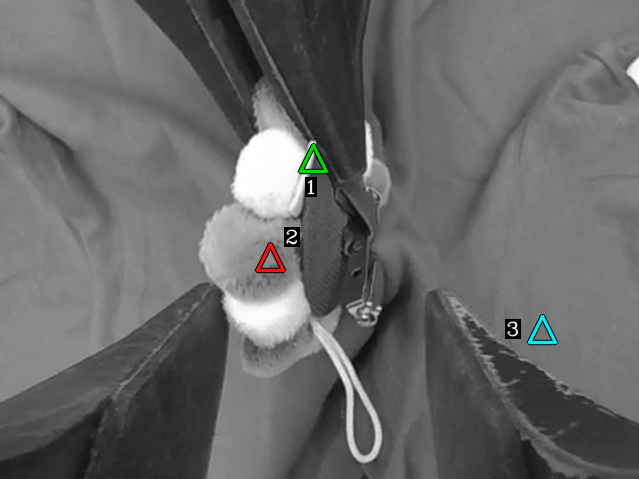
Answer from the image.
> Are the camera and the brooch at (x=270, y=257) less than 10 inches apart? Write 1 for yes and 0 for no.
1
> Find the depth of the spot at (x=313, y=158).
Around 5.3 inches.
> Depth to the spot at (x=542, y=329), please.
About 9.9 inches.
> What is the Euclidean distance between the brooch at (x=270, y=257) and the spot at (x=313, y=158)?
Around 0.8 inches, point to point.
